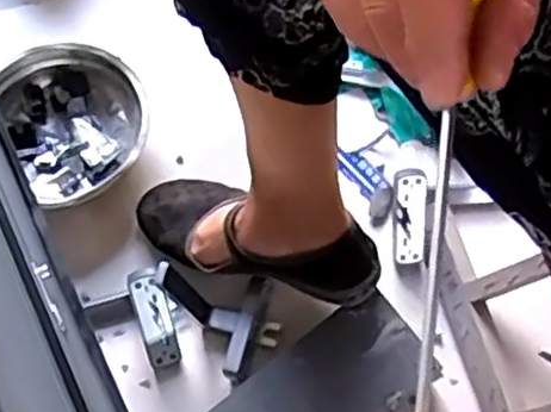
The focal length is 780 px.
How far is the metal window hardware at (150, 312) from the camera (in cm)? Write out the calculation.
Opposite edges: (140, 270), (170, 367)
Real span ≈ 9.6 cm
Span in pixels = sqrt((170 - 140)^2 + (367 - 270)^2) = 102 px
Distance = focal length * real span / span in pixels = 780 * 9.6 / 102 = 73.4 cm
